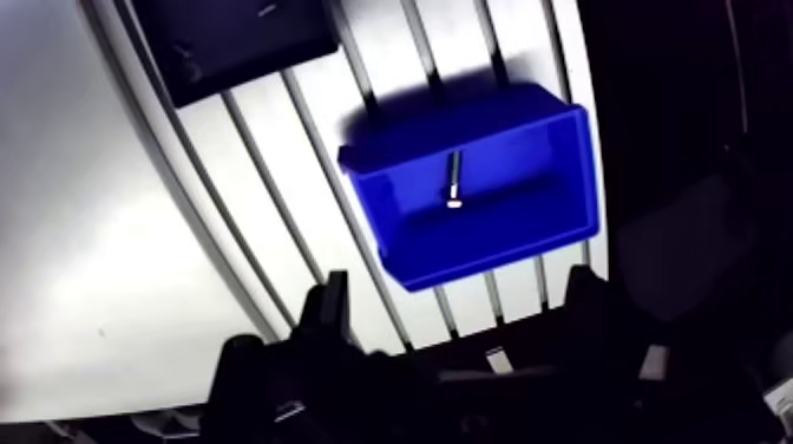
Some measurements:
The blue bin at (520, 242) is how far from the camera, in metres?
Approx. 0.323 m

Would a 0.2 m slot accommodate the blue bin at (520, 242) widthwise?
Yes

